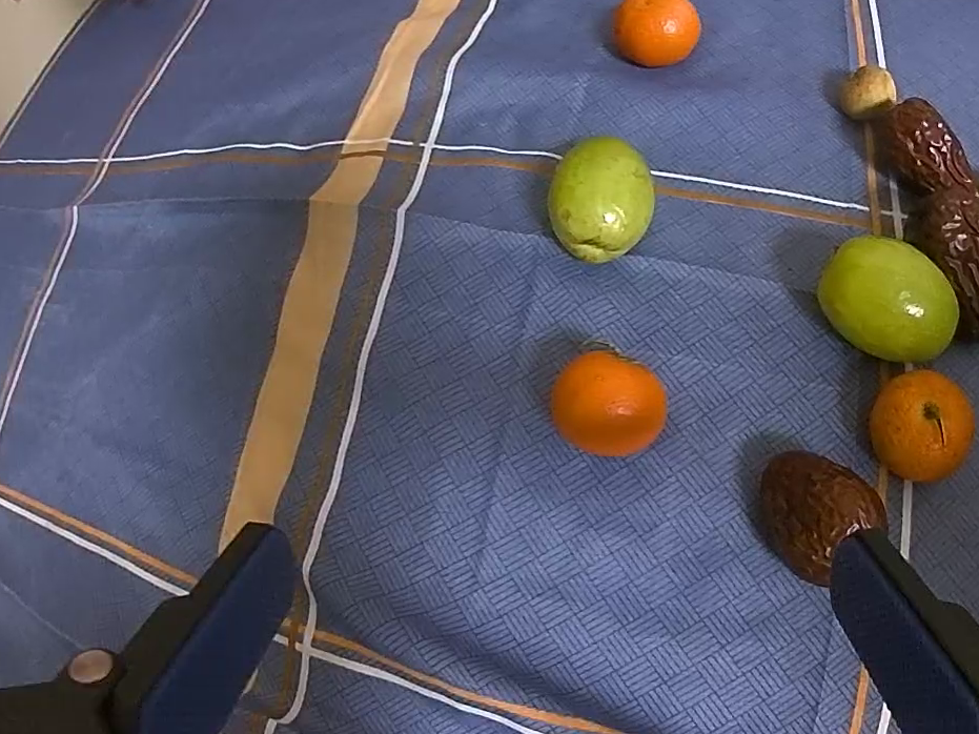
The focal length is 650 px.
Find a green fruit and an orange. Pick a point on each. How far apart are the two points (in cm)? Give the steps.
Green fruit: pixel (881, 293), depth ≈ 18.5 cm
Orange: pixel (607, 398), depth ≈ 18.9 cm
Difference across the image ≈ 9.3 cm
Depth difference = 18.9 - 18.5 = 0.4 cm
Straight-line distance = √(difference across the image² + depth difference²) = √(9.3² + 0.4²) = 9.3 cm
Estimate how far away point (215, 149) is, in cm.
30.2
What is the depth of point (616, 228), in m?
0.217
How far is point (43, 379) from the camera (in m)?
0.266
